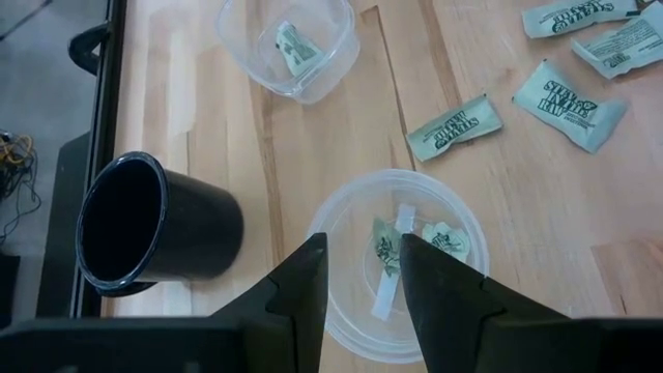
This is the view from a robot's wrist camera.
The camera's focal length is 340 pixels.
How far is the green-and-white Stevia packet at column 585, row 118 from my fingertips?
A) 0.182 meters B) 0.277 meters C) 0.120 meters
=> A
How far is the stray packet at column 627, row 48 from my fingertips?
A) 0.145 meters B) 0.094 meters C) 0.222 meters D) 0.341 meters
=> C
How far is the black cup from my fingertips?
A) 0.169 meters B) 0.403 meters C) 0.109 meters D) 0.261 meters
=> A
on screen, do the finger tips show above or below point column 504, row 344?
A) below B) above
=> B
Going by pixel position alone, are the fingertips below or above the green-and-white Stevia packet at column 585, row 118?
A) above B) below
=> B
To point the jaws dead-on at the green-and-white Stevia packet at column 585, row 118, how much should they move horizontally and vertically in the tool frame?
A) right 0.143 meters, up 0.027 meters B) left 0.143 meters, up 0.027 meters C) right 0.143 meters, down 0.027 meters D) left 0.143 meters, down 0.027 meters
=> A
